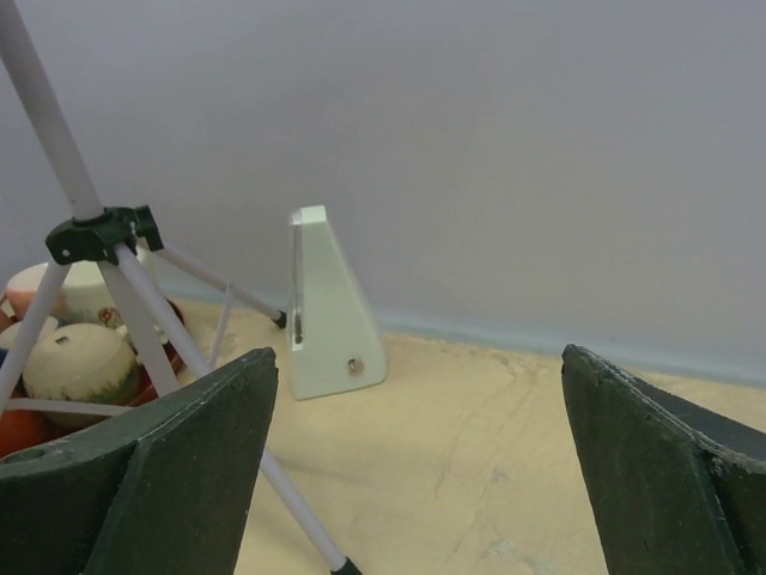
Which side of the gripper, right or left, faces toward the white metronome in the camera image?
left

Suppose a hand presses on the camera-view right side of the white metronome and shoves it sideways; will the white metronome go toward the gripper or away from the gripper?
away from the gripper

